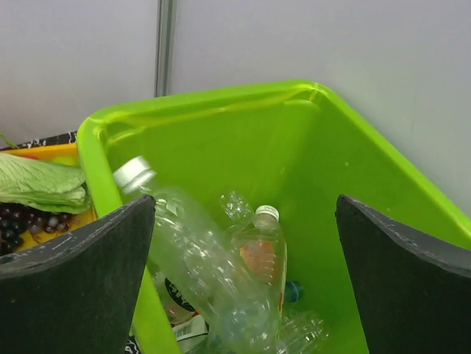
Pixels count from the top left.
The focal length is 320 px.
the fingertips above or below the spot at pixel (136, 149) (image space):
below
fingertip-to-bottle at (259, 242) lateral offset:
0.7 in right
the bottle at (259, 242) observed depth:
18.7 in
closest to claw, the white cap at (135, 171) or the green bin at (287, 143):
the white cap
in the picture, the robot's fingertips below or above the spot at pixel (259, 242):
above
